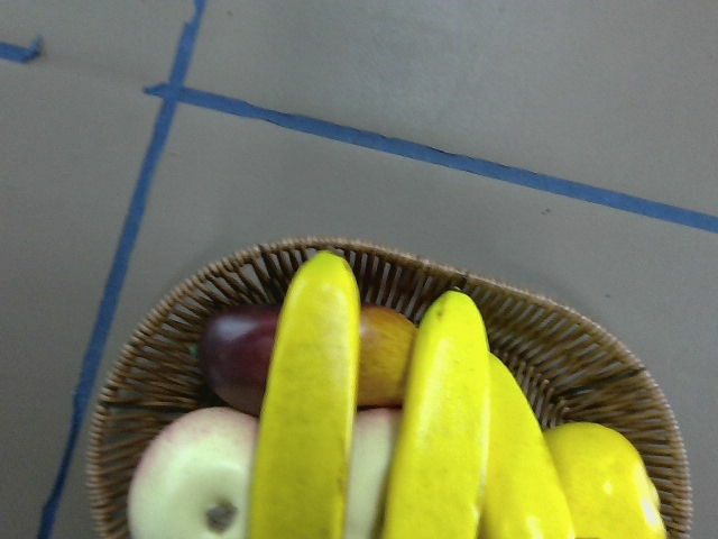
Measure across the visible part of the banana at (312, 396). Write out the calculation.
Physical span ≈ 3.6 cm
Edge pixels: (266, 392), (355, 401)
Apparent span = √((355 - 266)² + (401 - 392)²) = 89 px
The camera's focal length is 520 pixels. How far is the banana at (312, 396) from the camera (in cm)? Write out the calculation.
Depth = focal length · physical span / apparent span = 520 · 3.6 / 89 = 21.0 cm
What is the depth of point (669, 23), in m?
0.332
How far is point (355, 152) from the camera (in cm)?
32.0
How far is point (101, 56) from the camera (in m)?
0.319
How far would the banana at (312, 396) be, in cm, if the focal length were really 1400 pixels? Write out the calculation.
Depth = focal length · physical span / apparent span = 1400 · 3.6 / 89 = 56.6 cm
